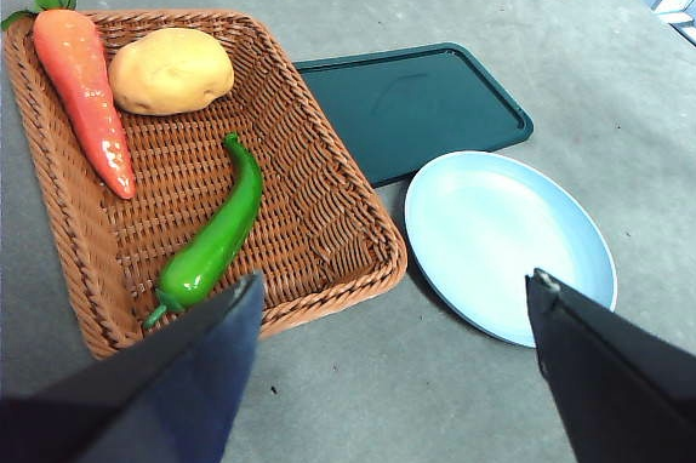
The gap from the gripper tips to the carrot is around 34.7cm.
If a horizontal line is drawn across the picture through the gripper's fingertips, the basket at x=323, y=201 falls above it.
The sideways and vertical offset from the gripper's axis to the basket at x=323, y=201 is 5.7cm left and 9.2cm down.
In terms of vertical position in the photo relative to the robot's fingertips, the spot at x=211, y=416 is further down.
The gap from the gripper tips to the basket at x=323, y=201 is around 29.9cm.
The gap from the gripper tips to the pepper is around 26.4cm.
